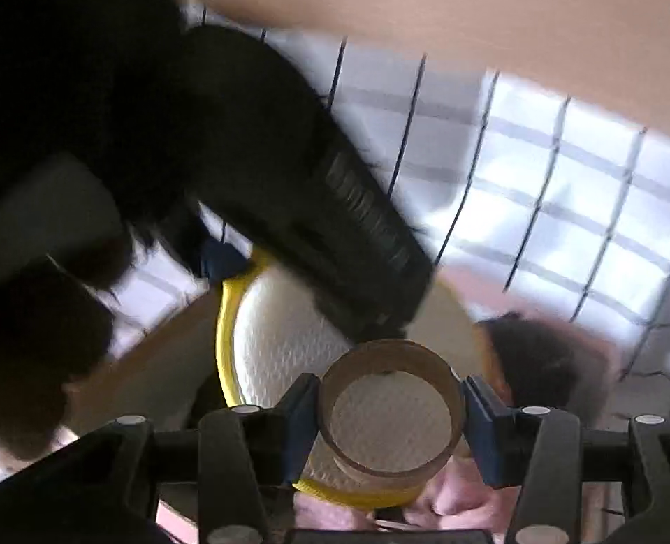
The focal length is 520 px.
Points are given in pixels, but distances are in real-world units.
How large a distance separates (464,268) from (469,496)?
159 mm

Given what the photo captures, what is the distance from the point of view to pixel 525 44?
0.860 ft

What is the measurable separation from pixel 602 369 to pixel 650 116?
14.9 centimetres

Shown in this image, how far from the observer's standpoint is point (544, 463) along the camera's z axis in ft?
0.233

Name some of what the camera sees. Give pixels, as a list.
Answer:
- brown cardboard ring (392, 403)

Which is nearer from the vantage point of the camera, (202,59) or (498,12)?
(202,59)

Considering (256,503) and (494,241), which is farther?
(494,241)

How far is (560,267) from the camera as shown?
0.906 ft

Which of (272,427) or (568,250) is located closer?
(272,427)

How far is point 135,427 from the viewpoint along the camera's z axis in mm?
85

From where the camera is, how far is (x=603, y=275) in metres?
0.266

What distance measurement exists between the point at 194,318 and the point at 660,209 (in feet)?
0.795

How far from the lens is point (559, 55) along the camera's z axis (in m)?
0.257

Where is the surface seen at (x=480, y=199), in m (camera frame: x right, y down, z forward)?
(0.083, -0.042, 0.291)

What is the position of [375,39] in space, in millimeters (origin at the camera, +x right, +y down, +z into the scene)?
(22, -139, 290)

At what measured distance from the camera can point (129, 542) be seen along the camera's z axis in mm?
55

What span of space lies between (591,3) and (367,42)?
0.432 ft

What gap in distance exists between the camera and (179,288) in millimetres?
323
